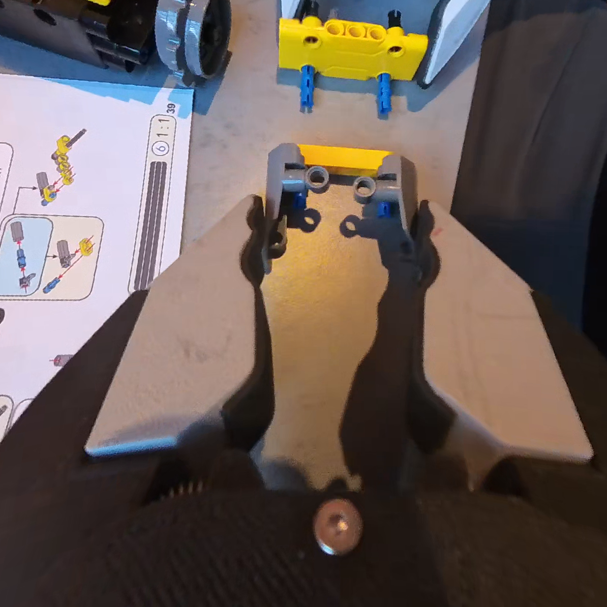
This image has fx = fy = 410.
For this image, determine the depth of the spot at column 59, row 341. Use mm.
About 139 millimeters
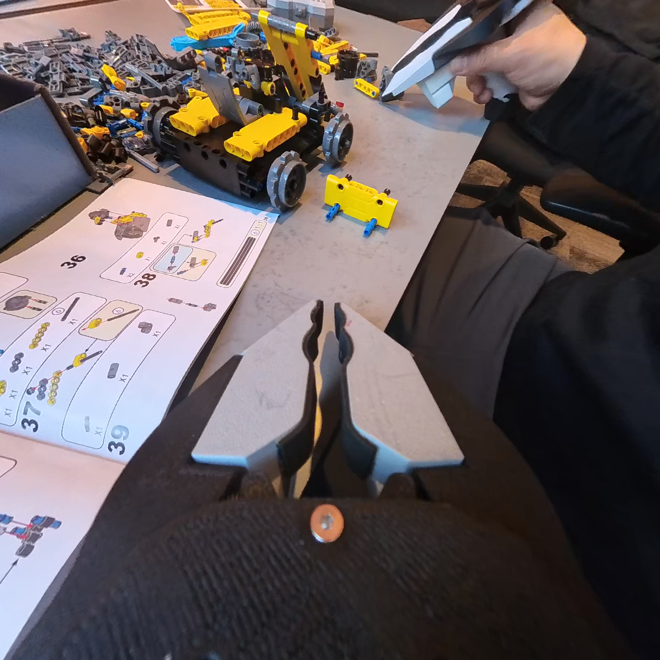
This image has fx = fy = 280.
For this image, determine the depth of the spot at column 459, row 64. Use mm.
About 294 millimeters
